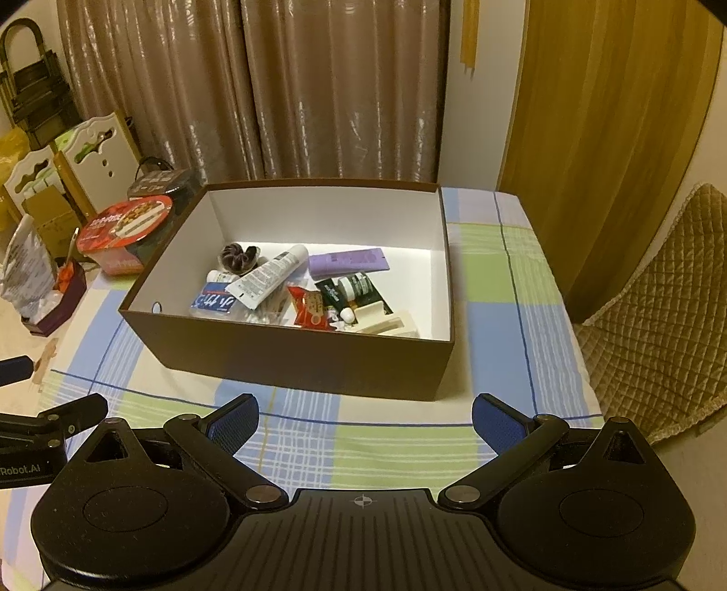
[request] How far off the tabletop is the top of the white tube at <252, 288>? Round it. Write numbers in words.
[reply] six centimetres
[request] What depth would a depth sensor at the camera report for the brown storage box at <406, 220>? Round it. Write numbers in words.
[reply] forty-six centimetres
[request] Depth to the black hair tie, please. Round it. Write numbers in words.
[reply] forty-five centimetres
